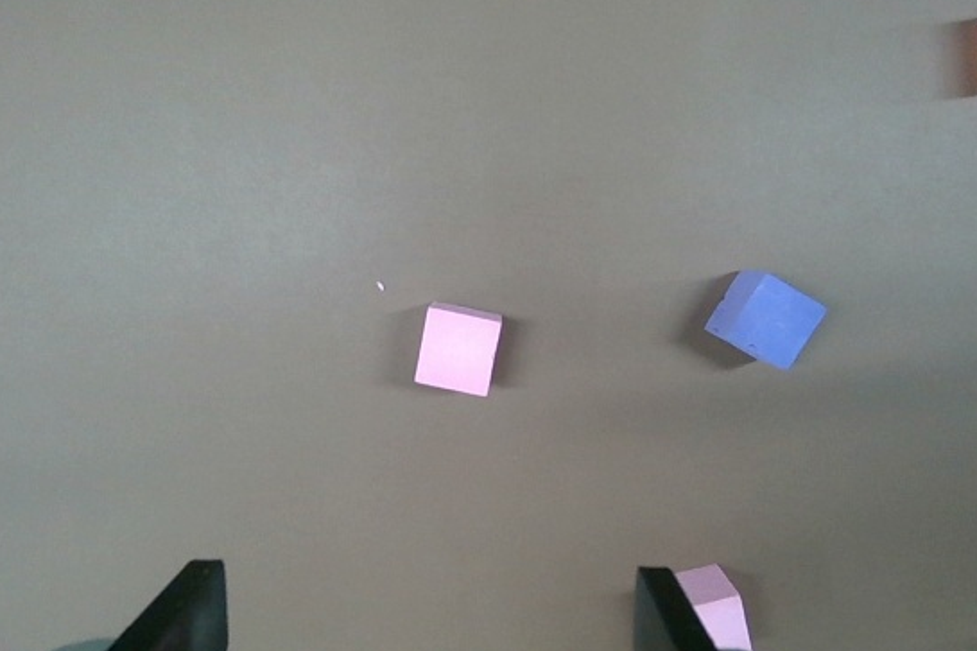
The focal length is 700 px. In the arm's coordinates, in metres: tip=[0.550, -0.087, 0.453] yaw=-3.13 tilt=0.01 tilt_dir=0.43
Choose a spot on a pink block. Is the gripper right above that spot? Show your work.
Pink block: at (459, 336)
Going straight down, the gripper lands at: (468, 370)
Offset right in the picture ≈ -0.007 m
Offset up in the picture ≈ 0.028 m
Picture right, in the arm's axes = (cos(yaw), sin(yaw)) = (cos(-3.13), sin(-3.13)) = (-1.000, -0.012)
Picture up, in the arm's axes = (-sin(yaw), cos(yaw)) = (0.012, -1.000)
Move = offset right · picture right + offset up · picture up = -0.007 · (-1.000, -0.012) + 0.028 · (0.012, -1.000) = (0.007, -0.028) m
Target = tip + move = (0.550, -0.087) + (0.007, -0.028) = (0.557, -0.115) m
Length of the move = √(0.007² + (-0.028)²) = 0.029 m
Lined up (within 0.02 m)? 0.029 ≥ 0.02, so no
